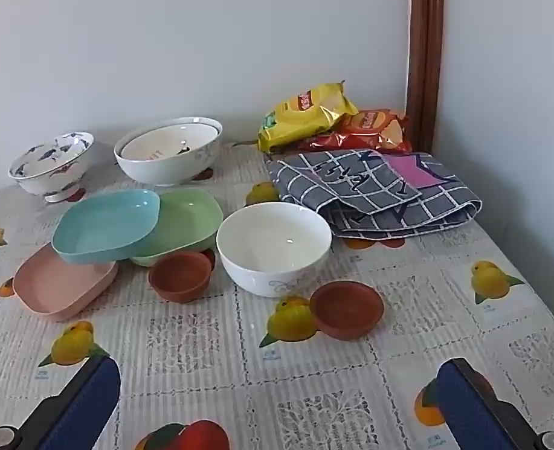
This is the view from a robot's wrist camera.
**Tell me which of the pink plate at x=63, y=289 and the spot at pixel x=156, y=107 sits nearer to the lens.
[1] the spot at pixel x=156, y=107
[2] the pink plate at x=63, y=289**
2

**Please tell me the depth of the checked cloth at x=380, y=192 as seen from the camera.
[1] 312 mm
[2] 517 mm**
2

**What's the distance to the green plate at x=190, y=222 from the camera position?
[1] 881 mm
[2] 1489 mm
[3] 521 mm
[4] 308 mm**
3

**what depth is the spot at pixel x=51, y=323 at
[1] 651 mm
[2] 128 mm
[3] 379 mm
[4] 220 mm**
3

**What is the direct line distance between the green plate at x=190, y=222 and the blue plate at x=107, y=228?
[1] 57 mm
[2] 119 mm
[3] 83 mm**
2

**i need the depth for the plain white bowl at x=275, y=246
[1] 160 mm
[2] 444 mm
[3] 266 mm
[4] 740 mm**
2

**Tell me: the blue plate at x=107, y=228 or the spot at pixel x=454, y=410, which is nearer the camera?
[1] the blue plate at x=107, y=228
[2] the spot at pixel x=454, y=410**
2

